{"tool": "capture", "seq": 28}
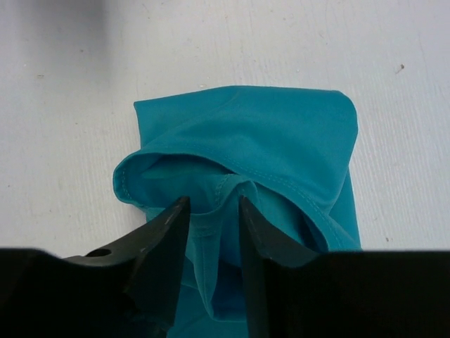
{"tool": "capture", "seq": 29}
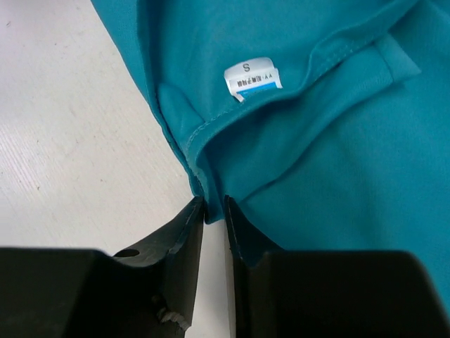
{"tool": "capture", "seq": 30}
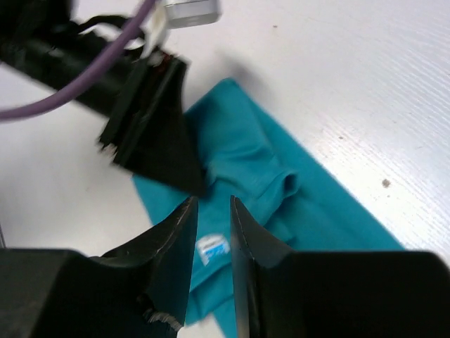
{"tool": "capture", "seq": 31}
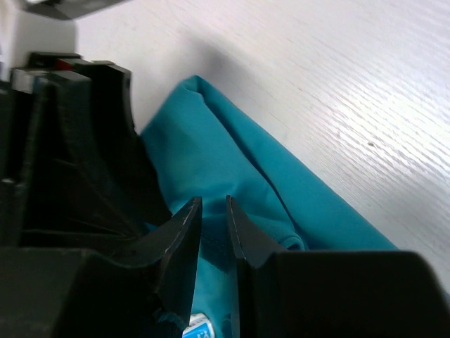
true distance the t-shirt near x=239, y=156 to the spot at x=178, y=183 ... 44 mm.
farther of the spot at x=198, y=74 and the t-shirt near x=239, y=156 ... The spot at x=198, y=74.
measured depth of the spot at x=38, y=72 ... 120 mm.
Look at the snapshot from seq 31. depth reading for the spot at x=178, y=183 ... 179 mm.
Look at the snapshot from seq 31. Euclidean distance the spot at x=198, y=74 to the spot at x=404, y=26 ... 144 mm.
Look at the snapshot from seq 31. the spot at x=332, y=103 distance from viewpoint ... 167 mm.
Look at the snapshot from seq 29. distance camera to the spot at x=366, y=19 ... 133 mm.
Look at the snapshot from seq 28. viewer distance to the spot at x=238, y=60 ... 249 mm.
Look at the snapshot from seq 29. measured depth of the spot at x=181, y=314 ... 76 mm.
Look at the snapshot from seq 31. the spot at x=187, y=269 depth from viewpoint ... 92 mm.
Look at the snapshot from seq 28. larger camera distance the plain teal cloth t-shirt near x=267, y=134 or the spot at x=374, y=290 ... The plain teal cloth t-shirt near x=267, y=134.
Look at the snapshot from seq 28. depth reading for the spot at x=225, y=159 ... 177 mm.
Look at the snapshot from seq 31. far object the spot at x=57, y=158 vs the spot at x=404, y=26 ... The spot at x=404, y=26.
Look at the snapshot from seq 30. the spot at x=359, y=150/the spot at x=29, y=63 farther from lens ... The spot at x=359, y=150.
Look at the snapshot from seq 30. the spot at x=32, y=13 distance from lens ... 175 mm.
